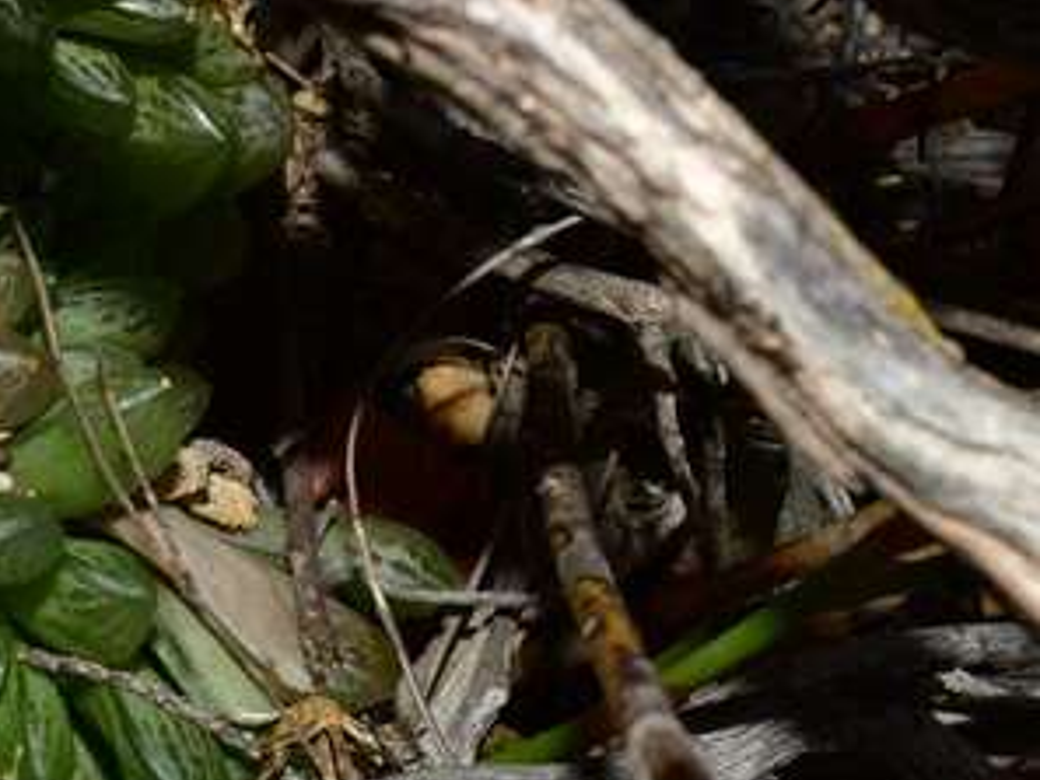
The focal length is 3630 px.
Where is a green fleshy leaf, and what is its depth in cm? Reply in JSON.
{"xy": [141, 421], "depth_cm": 38.2}
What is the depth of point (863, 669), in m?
0.368
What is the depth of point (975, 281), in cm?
40.3
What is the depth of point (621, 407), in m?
0.406
